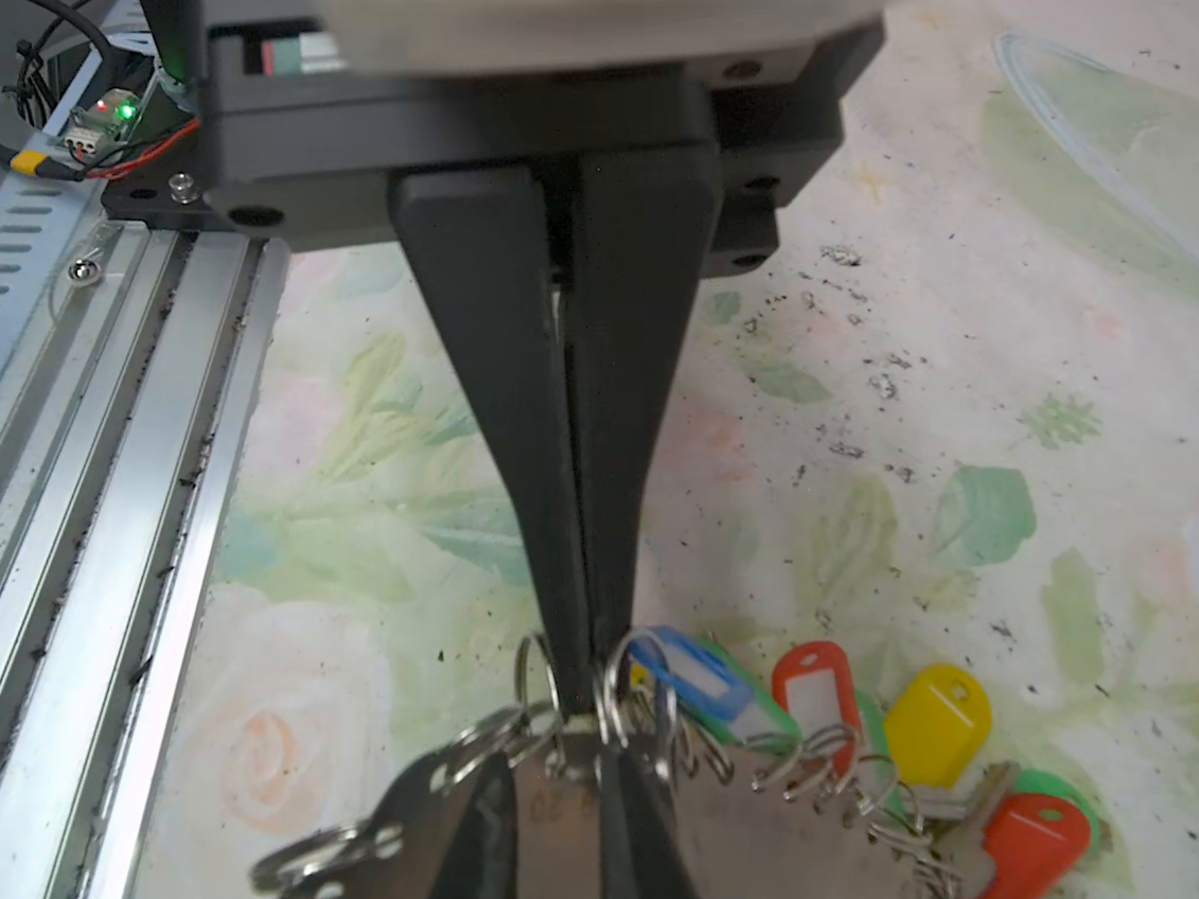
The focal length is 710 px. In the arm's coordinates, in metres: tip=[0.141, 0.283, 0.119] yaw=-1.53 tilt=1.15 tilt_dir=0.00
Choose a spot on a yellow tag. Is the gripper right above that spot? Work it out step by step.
Yellow tag: at (940, 718)
Spot straight below the gripper: (518, 890)
Error right in the image ≈ 0.119 m
Error up in the image ≈ 0.036 m
Image right, in the arm's axes = (cos(yaw), sin(yaw)) = (cos(-1.53), sin(-1.53)) = (0.041, -0.999)
Image up, in the arm's axes = (-sin(yaw), cos(yaw)) = (0.999, 0.041)
Move = error right × image right + error up × image up = 0.119 × (0.041, -0.999) + 0.036 × (0.999, 0.041) = (0.041, -0.117) m
Goal = tip + move = (0.141, 0.283) + (0.041, -0.117) = (0.182, 0.166) m
Distance to move = √(0.041² + (-0.117)²) = 0.124 m
Lined up (within 0.02 m)? 0.124 ≥ 0.02, so no
